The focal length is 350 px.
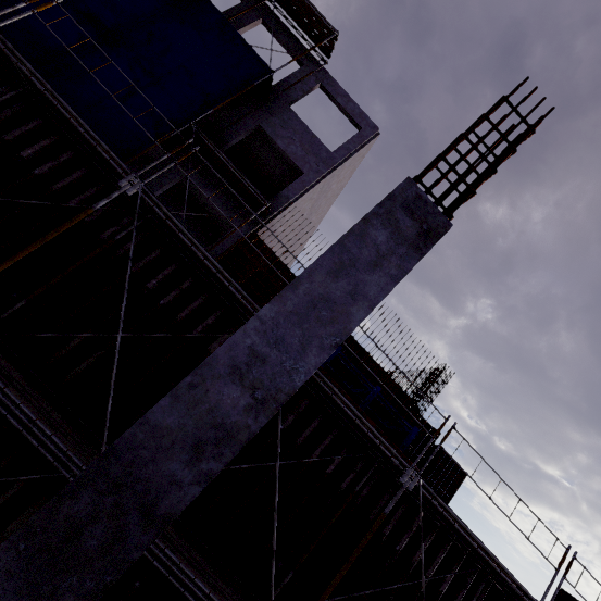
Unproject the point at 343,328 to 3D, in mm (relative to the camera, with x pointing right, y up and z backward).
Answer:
(338, -222, -2662)

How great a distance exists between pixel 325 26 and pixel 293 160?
20.2ft

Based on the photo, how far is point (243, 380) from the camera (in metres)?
2.41

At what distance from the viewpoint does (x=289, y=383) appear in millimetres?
2478

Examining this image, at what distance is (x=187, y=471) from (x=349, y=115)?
17813 mm

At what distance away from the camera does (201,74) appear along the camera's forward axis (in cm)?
1326

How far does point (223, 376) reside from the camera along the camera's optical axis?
2384 mm

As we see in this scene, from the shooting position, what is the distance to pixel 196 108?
509 inches

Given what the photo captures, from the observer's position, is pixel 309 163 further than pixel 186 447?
Yes

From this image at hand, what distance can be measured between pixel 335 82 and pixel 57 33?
11023 mm

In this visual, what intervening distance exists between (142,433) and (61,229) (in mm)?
5694

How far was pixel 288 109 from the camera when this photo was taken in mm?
15924

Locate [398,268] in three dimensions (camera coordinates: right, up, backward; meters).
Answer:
(0.82, 0.26, -2.89)

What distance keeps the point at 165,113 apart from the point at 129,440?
1334 centimetres

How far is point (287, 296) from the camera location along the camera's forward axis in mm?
2613

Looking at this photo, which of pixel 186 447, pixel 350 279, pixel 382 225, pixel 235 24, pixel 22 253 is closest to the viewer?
pixel 186 447

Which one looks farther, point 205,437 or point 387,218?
point 387,218

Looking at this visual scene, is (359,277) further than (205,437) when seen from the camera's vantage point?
Yes

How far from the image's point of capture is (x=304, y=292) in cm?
265

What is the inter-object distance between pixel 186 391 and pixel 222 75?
14.6m

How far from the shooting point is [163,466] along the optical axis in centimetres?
218

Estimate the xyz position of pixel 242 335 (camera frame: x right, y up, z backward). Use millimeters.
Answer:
(-405, -251, -2475)

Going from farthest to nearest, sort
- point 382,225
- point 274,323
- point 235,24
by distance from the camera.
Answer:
point 235,24 > point 382,225 > point 274,323
